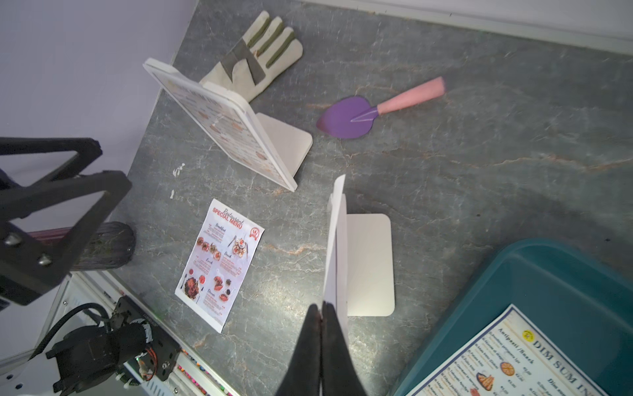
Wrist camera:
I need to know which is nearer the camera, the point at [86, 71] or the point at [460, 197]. It looks like the point at [460, 197] is nearer.
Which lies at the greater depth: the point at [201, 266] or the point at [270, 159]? Looks like the point at [201, 266].
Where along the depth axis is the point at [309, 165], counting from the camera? Its depth is about 41.5 cm.
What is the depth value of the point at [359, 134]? Roughly 38.8 cm from the viewpoint.
